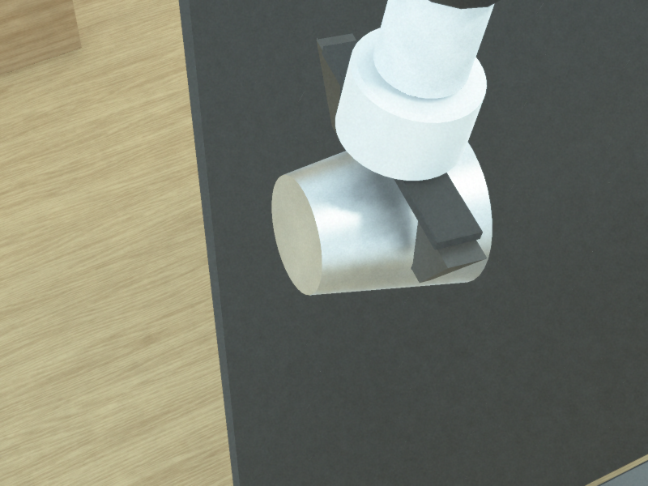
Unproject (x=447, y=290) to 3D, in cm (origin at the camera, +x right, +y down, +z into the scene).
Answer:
(12.0, 4.6, 128.6)

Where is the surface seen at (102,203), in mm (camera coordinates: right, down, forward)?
(-362, -64, 2169)

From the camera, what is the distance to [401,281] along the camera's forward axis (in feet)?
2.134

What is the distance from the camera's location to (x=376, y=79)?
57.5 cm

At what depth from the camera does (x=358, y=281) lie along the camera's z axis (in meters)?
0.639

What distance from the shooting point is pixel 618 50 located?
114.1 centimetres

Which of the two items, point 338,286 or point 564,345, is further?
point 564,345

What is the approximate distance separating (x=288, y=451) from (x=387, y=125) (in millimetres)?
833

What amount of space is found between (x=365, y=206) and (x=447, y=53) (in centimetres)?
10.3

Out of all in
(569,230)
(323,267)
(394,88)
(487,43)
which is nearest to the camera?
(394,88)

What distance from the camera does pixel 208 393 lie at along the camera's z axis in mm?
1934

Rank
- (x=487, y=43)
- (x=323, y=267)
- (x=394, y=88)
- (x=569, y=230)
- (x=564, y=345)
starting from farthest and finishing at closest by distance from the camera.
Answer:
(x=564, y=345)
(x=569, y=230)
(x=487, y=43)
(x=323, y=267)
(x=394, y=88)

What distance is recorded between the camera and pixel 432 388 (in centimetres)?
141.5

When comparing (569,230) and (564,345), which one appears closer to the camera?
(569,230)

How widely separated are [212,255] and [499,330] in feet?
1.391

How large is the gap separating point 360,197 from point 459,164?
52 millimetres

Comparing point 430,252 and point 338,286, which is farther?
point 338,286

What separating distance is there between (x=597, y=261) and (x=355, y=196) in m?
0.813

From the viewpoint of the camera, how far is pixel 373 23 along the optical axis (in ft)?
3.176

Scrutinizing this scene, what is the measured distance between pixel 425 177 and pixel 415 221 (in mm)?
39

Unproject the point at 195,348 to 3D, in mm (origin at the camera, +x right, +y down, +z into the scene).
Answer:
(-192, 158, 1984)

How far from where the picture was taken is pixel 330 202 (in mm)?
624

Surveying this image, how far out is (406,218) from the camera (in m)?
0.630
